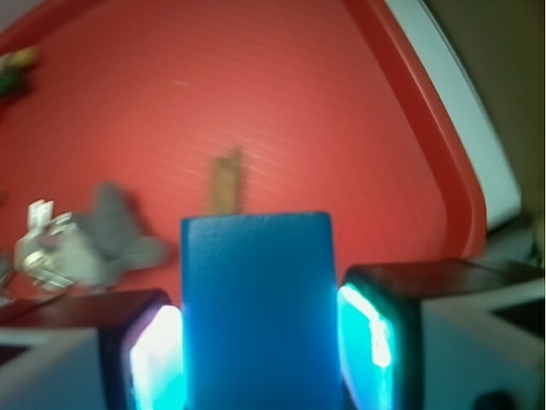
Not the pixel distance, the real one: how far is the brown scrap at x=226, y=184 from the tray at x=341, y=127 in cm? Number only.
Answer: 8.4
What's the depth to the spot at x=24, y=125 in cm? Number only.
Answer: 19.0
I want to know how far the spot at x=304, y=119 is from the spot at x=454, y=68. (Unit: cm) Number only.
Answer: 11.1
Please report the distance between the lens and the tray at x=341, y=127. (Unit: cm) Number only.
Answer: 18.4
